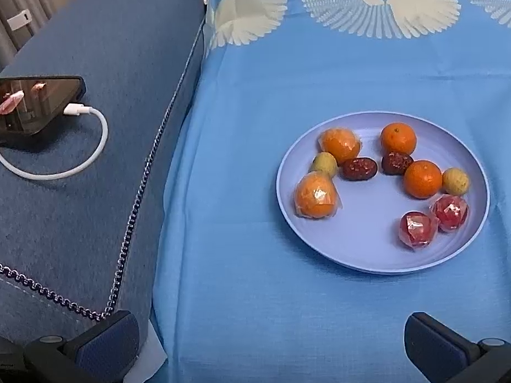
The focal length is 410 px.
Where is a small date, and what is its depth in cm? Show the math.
Position in the image: (355, 170)
Edge pixels: (341, 169), (377, 169)
Apparent size = 377 − 341 = 36 px
Real size ≈ 3.5 cm
Depth = focal length × real size / apparent size = 410 × 3.5 / 36 = 39.9 cm
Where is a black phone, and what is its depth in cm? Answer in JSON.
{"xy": [3, 110], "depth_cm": 27.2}
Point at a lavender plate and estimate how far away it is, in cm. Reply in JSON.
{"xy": [361, 239], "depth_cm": 35.2}
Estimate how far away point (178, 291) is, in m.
0.333
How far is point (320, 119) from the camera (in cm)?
46.3
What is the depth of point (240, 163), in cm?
43.2
